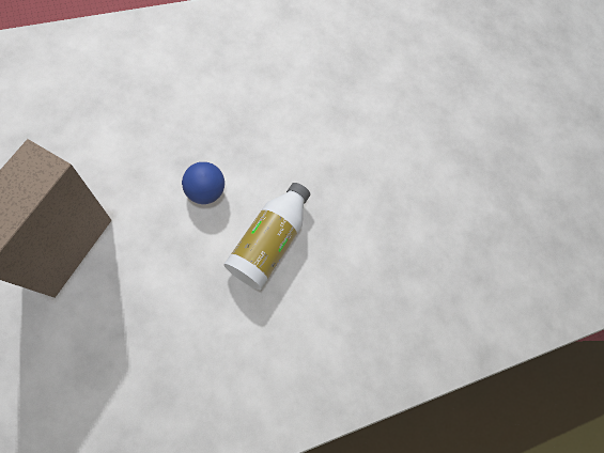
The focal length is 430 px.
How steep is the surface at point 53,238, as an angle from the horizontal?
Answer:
90 deg
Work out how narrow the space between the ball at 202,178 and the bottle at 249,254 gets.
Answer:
6 centimeters
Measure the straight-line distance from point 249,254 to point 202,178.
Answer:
11 centimeters
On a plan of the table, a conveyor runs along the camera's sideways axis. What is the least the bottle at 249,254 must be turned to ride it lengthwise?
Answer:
59 deg
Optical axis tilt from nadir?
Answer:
20 deg
